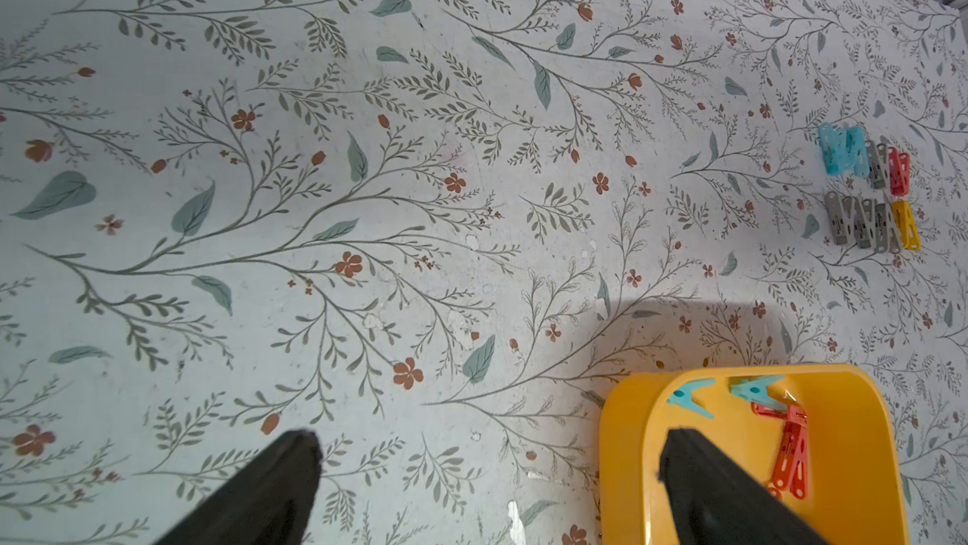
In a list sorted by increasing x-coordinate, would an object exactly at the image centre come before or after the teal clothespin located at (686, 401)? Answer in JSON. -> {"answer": "before"}
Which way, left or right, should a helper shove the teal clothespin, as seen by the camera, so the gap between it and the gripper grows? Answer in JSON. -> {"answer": "right"}
